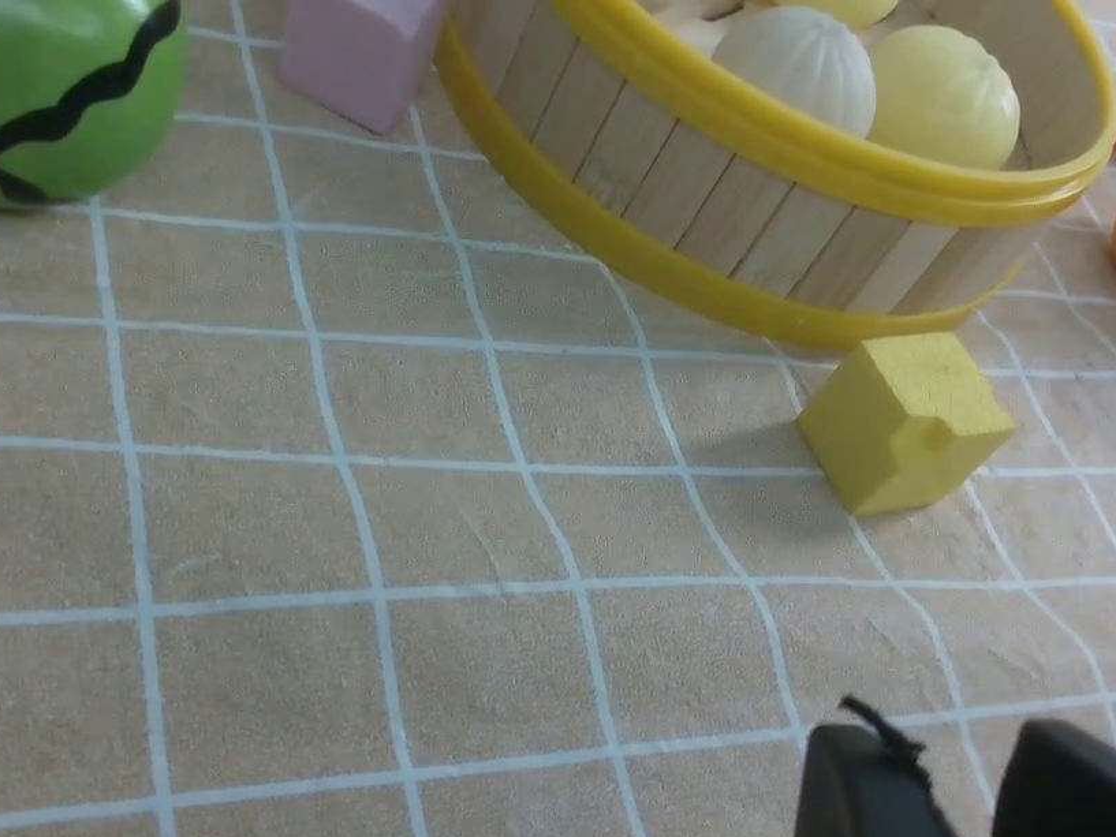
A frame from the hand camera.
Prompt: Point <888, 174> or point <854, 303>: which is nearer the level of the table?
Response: point <854, 303>

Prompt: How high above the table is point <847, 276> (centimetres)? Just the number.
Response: 2.8

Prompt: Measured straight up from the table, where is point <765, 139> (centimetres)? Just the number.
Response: 5.9

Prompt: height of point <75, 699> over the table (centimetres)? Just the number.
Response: 0.0

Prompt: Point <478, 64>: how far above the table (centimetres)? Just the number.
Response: 1.8

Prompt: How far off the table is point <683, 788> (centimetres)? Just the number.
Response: 0.0

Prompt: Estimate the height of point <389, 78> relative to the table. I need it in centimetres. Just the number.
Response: 1.8

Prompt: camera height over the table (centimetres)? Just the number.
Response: 22.5

